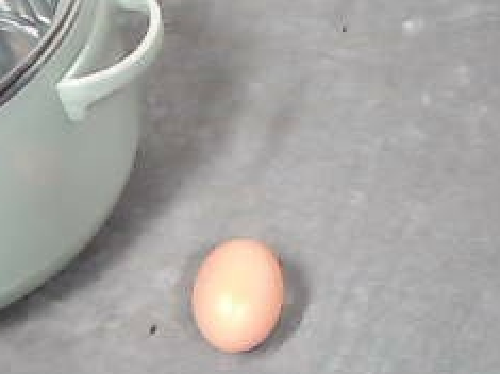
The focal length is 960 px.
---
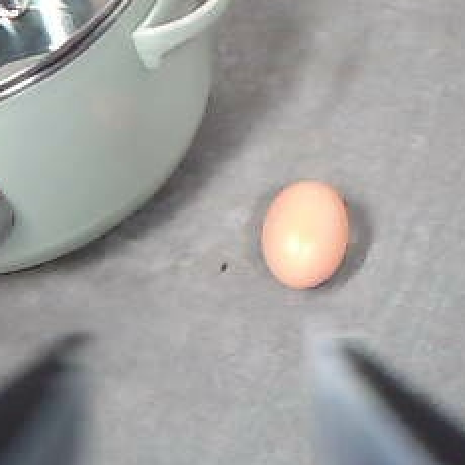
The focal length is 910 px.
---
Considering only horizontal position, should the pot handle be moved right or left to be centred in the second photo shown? right
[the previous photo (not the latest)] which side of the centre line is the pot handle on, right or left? left
